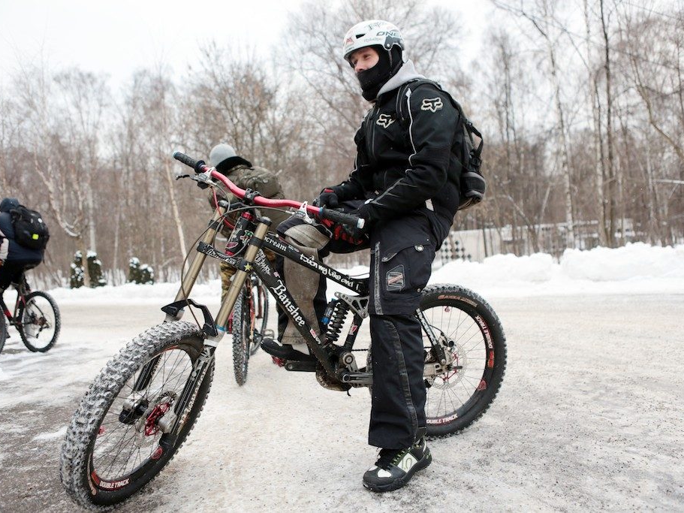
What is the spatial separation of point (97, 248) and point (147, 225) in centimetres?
774

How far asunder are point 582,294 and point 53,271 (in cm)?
3678

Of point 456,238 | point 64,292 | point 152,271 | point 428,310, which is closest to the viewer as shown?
point 428,310

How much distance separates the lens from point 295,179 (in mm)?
22380

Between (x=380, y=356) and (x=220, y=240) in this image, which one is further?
(x=220, y=240)

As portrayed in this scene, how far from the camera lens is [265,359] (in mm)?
5476

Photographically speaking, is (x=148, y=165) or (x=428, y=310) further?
(x=148, y=165)

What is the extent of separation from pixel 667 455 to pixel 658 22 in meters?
15.2

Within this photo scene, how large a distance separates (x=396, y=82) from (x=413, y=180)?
56cm

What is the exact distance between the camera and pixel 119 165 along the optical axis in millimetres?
35917

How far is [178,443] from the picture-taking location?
2.59 metres

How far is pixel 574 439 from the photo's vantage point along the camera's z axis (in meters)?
2.86

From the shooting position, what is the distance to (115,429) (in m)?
2.28

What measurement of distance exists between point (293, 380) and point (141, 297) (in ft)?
36.8

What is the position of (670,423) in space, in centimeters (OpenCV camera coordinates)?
(191, 97, 296)

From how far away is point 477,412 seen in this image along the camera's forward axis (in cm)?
316

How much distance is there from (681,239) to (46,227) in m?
27.6

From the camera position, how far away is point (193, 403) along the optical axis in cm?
258

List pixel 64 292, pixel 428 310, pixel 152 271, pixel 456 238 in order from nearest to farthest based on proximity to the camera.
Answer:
1. pixel 428 310
2. pixel 64 292
3. pixel 152 271
4. pixel 456 238

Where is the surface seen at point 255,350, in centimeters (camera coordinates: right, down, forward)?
(-93, 101, 546)

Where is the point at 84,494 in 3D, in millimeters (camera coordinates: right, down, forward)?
(-1108, 1024, 2174)

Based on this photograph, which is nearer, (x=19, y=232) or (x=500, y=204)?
(x=19, y=232)

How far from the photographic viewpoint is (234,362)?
4491 millimetres
